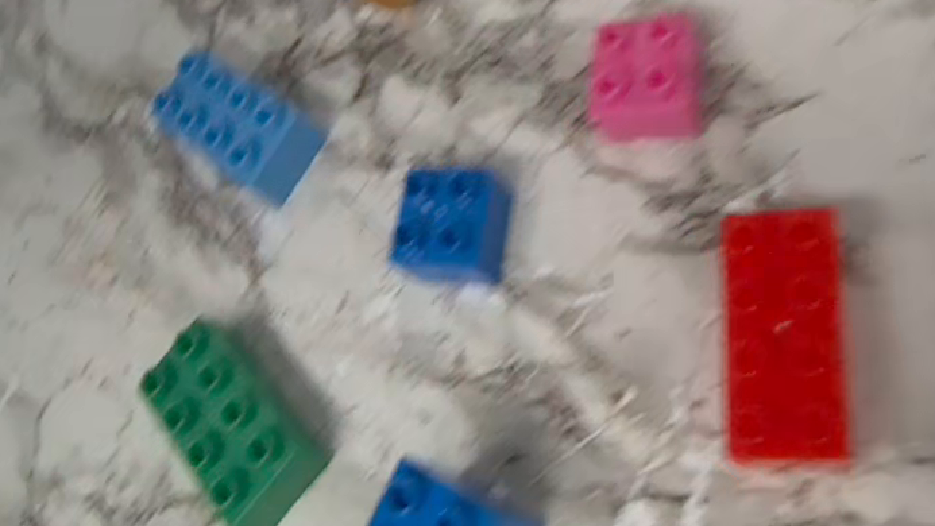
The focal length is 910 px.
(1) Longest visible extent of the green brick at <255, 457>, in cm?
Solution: 6.6
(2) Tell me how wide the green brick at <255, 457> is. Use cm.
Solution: 3.5
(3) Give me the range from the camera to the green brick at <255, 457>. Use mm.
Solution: 279
